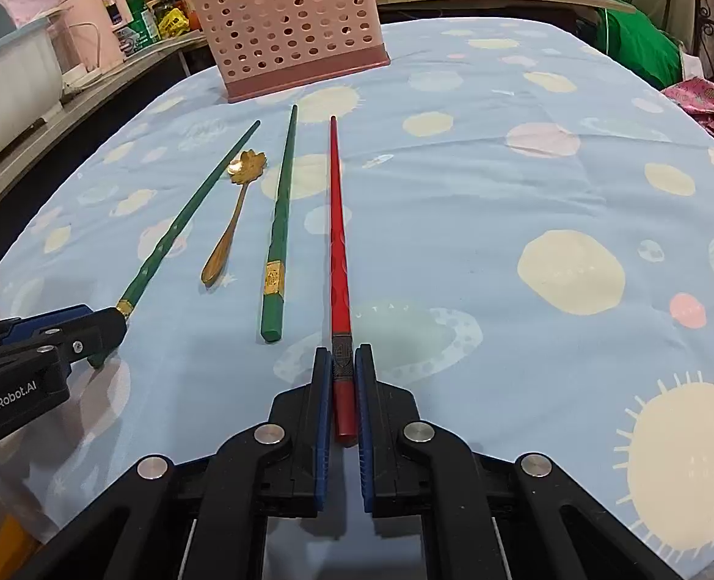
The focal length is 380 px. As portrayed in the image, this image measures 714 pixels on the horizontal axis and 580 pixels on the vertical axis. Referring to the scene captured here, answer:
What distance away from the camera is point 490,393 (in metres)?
0.115

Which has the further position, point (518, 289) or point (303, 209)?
point (303, 209)

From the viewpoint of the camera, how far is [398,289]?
0.151 meters

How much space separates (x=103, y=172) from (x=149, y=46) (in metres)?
0.725

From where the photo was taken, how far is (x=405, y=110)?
0.841ft

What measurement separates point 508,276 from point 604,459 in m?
0.080

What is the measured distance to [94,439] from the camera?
4.99 inches

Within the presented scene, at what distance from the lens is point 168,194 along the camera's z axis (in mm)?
251

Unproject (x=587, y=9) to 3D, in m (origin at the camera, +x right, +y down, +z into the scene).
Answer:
(0.604, -0.701, 0.629)

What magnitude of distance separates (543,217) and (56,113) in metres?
0.714

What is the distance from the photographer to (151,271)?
19.2 centimetres

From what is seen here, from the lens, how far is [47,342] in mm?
104

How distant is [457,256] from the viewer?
6.12 inches

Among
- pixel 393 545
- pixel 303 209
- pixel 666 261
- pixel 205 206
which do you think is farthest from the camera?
pixel 205 206

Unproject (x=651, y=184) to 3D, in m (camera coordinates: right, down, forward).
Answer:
(0.165, -0.055, 0.158)

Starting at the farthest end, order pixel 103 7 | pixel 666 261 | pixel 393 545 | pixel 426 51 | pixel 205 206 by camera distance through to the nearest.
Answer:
pixel 103 7, pixel 426 51, pixel 205 206, pixel 666 261, pixel 393 545

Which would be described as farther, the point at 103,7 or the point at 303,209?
the point at 103,7

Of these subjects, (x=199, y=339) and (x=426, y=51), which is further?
(x=426, y=51)

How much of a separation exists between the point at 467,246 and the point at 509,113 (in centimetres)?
13.8

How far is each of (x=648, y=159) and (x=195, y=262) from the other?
0.276m

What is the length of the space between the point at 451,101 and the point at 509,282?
0.587 ft

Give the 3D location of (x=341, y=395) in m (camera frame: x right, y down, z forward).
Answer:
(-0.004, 0.032, 0.111)

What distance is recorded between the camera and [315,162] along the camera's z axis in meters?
0.231
